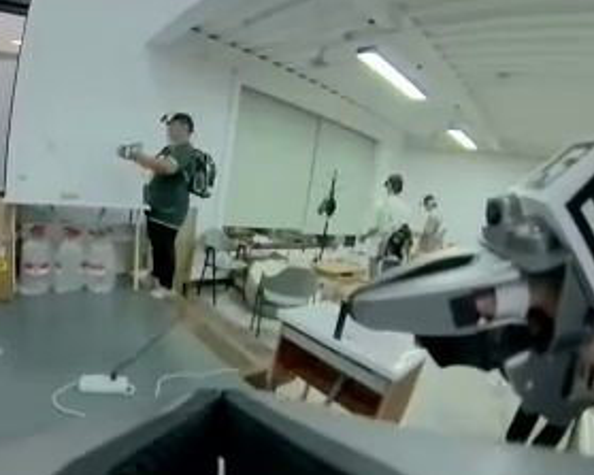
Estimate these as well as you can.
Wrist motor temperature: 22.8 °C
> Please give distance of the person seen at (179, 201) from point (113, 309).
Approximately 1.13 m
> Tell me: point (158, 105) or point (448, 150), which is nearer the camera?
Point (158, 105)
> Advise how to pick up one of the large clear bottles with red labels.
Grip firmly and keep it upright.
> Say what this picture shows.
A tilted view of a white-walled room with people, chairs and tables, and part of a grey robotic device close to the camera on the right.
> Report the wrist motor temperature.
22.8 °C
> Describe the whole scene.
A person in a dark cap and green top, wearing a backpack, stands on the left with arms held out, near large clear bottles with red labels. Other people stand farther back among chairs and tables, under bright ceiling lights. A grey mechanical device fills the right side, and a white power strip with cables lies on the grey surface at the lower left.
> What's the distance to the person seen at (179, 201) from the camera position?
Approximately 2.72 m
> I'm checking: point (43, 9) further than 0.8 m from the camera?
Yes
